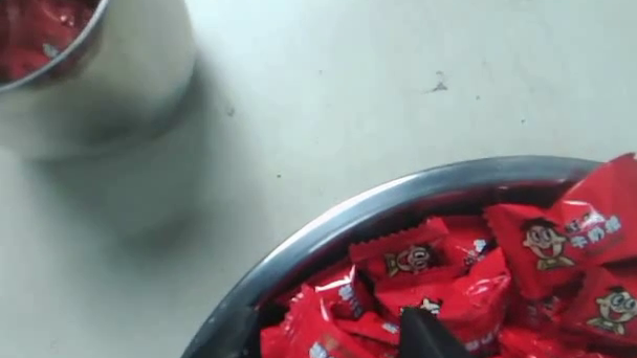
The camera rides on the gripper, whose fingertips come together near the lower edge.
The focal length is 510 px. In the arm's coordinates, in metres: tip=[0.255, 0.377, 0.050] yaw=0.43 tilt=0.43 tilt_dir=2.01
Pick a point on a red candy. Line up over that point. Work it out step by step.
Red candy: pixel (609, 219)
Spot straight below the gripper: (330, 330)
Gap right in the image ~ 0.076 m
Gap up in the image ~ 0.031 m
Image right, in the arm's axes = (cos(yaw), sin(yaw)) = (cos(0.43), sin(0.43)) = (0.909, 0.417)
Image up, in the arm's axes = (-sin(yaw), cos(yaw)) = (-0.417, 0.909)
Move = gap right * image right + gap up * image up = 0.076 * (0.909, 0.417) + 0.031 * (-0.417, 0.909) = (0.056, 0.060) m
Goal = tip + move = (0.255, 0.377) + (0.056, 0.060) = (0.311, 0.437) m
Length of the move = sqrt(0.056**2 + 0.060**2) = 0.082 m
Lined up to begin with (within 0.02 m)? 0.082 >= 0.02, so no
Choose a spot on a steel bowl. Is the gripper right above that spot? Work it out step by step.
Steel bowl: pixel (115, 85)
Spot straight below the gripper: (330, 330)
Gap right in the image ~ -0.056 m
Gap up in the image ~ 0.063 m
Image right, in the arm's axes = (cos(yaw), sin(yaw)) = (cos(0.43), sin(0.43)) = (0.909, 0.417)
Image up, in the arm's axes = (-sin(yaw), cos(yaw)) = (-0.417, 0.909)
Move = gap right * image right + gap up * image up = -0.056 * (0.909, 0.417) + 0.063 * (-0.417, 0.909) = (-0.077, 0.034) m
Goal = tip + move = (0.255, 0.377) + (-0.077, 0.034) = (0.178, 0.411) m
Length of the move = sqrt((-0.077)**2 + 0.034**2) = 0.084 m
Lined up (within 0.02 m)? 0.084 >= 0.02, so no
